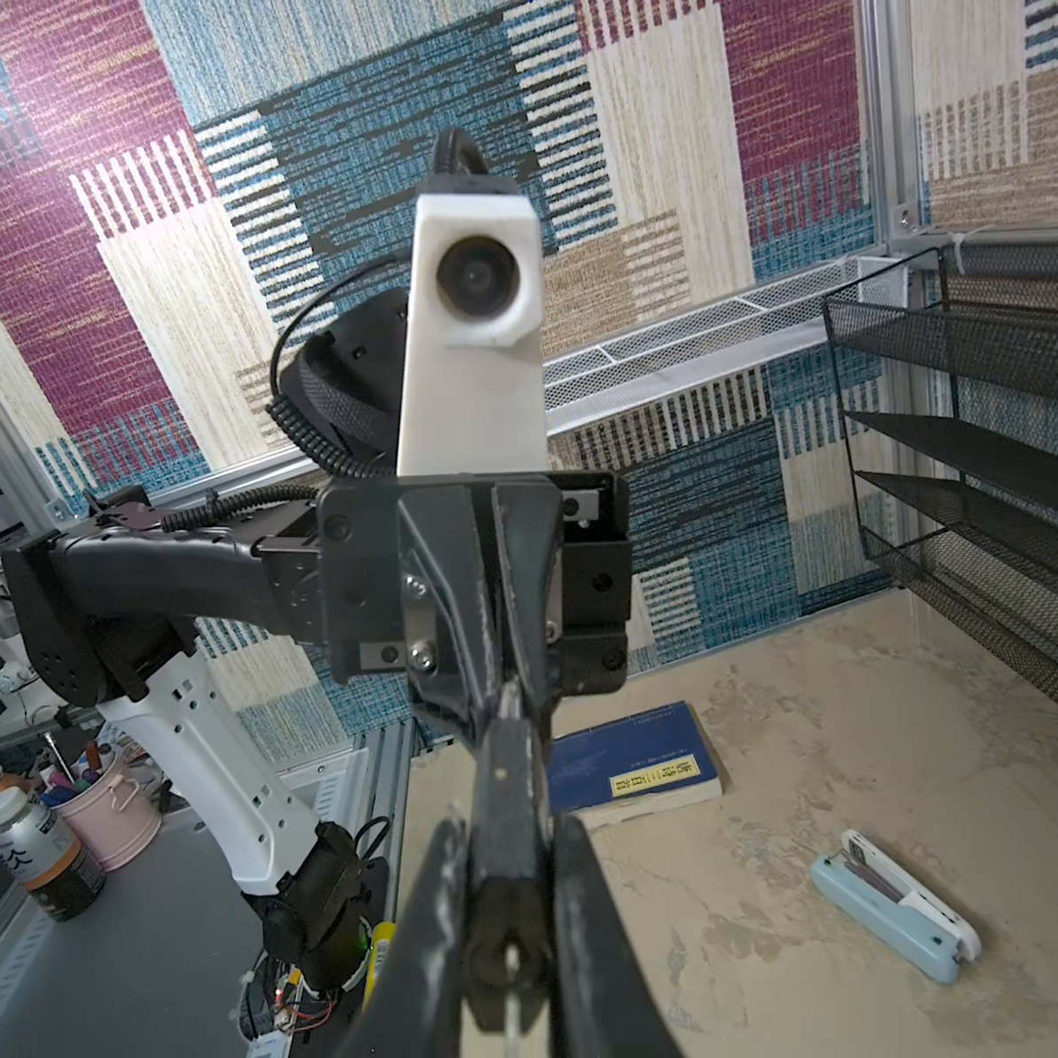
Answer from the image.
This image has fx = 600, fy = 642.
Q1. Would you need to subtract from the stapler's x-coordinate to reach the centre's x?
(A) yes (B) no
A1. A

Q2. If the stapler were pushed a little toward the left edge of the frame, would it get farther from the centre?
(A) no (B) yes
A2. A

